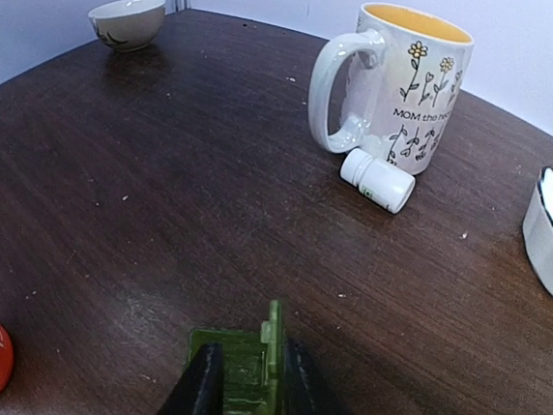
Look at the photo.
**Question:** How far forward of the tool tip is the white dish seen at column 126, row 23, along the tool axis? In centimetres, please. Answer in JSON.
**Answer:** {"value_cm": 37.7}

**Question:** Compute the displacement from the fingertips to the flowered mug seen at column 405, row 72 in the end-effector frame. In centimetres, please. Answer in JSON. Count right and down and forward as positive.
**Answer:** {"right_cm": 9.7, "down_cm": -7.6, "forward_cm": 13.4}

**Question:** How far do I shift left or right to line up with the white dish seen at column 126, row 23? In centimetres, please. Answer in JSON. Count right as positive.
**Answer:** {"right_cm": -16.8}

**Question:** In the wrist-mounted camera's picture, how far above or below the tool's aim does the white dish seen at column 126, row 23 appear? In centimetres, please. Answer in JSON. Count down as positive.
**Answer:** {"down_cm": -12.5}

